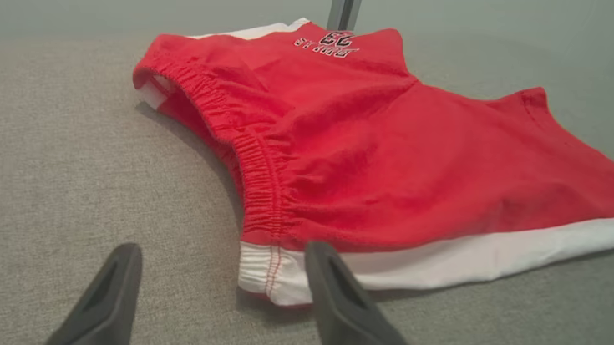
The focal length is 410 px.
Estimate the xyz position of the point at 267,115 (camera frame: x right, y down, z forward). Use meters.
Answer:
(-0.023, -0.033, 0.249)

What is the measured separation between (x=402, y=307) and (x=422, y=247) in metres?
0.030

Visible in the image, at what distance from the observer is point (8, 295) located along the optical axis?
14.8cm

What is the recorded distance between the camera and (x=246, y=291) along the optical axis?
181 millimetres

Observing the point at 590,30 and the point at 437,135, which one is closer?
the point at 437,135

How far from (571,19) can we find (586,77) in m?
0.725

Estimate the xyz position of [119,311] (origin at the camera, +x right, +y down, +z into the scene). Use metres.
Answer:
(-0.037, 0.027, 0.075)

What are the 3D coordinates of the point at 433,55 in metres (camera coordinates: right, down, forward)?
(0.130, -0.121, 0.480)

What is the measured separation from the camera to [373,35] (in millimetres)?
432

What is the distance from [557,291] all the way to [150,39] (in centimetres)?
38.3

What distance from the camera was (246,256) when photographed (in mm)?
162

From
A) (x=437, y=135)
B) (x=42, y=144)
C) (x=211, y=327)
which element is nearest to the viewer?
(x=211, y=327)

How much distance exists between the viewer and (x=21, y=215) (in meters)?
0.178

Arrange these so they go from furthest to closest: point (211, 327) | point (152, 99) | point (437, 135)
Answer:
point (437, 135) → point (152, 99) → point (211, 327)

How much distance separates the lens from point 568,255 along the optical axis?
0.250 meters

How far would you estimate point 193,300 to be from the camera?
17.1 cm

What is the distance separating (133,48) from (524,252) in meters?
0.344

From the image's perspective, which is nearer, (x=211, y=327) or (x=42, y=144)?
(x=211, y=327)

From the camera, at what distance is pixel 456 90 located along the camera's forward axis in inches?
15.60

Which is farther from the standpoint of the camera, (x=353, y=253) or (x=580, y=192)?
(x=580, y=192)

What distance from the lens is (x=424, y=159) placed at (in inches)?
10.80

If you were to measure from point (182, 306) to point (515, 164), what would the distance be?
0.238m

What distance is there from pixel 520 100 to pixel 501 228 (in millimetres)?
162
